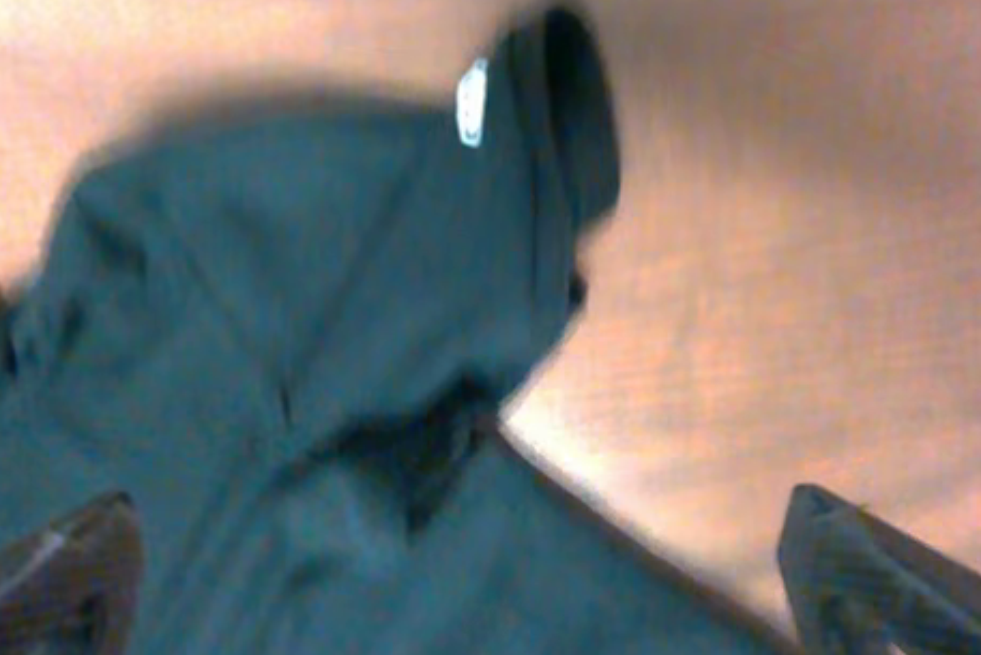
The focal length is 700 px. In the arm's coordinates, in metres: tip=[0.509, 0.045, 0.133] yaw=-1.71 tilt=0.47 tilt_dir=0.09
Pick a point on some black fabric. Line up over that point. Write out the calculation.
Black fabric: pixel (269, 340)
Where the gripper would land: (505, 406)
Gap right in the image ≈ -0.082 m
Gap up in the image ≈ 0.022 m
Image right, in the arm's axes = (cos(yaw), sin(yaw)) = (cos(-1.71), sin(-1.71)) = (-0.139, -0.990)
Image up, in the arm's axes = (-sin(yaw), cos(yaw)) = (0.990, -0.139)
Move = gap right × image right + gap up × image up = -0.082 × (-0.139, -0.990) + 0.022 × (0.990, -0.139) = (0.033, 0.078) m
New position = tip + move = (0.509, 0.045) + (0.033, 0.078) = (0.542, 0.123) m
Length of the move = √(0.033² + 0.078²) = 0.085 m
Lined up already (within 0.02 m)? 0.085 ≥ 0.02, so no
